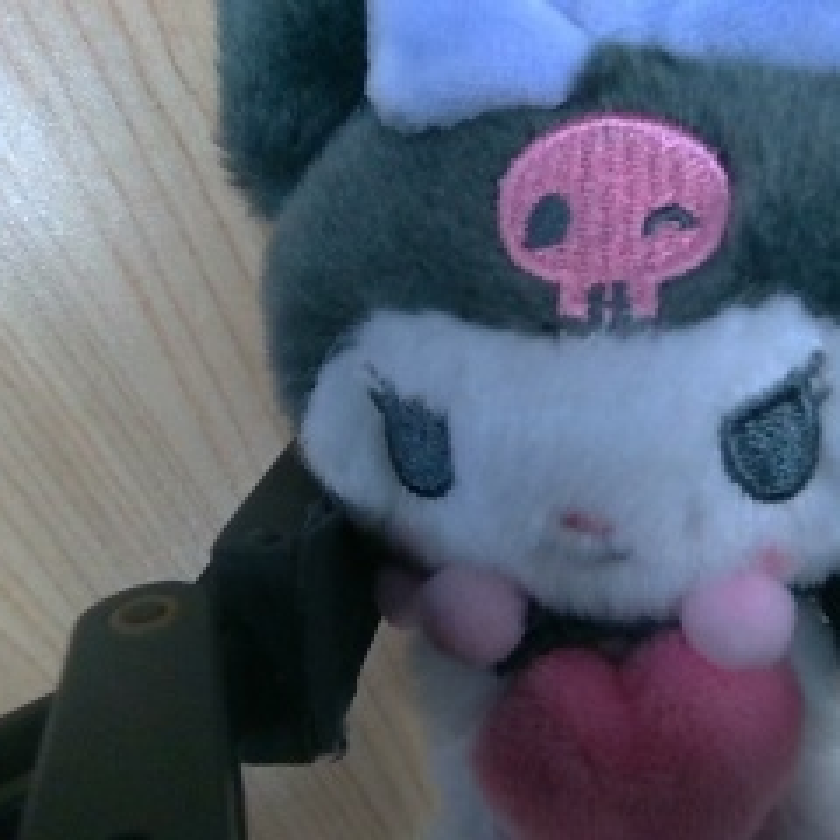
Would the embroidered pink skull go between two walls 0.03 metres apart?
Yes
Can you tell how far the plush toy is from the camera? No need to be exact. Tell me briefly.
Roughly 0.06 metres.
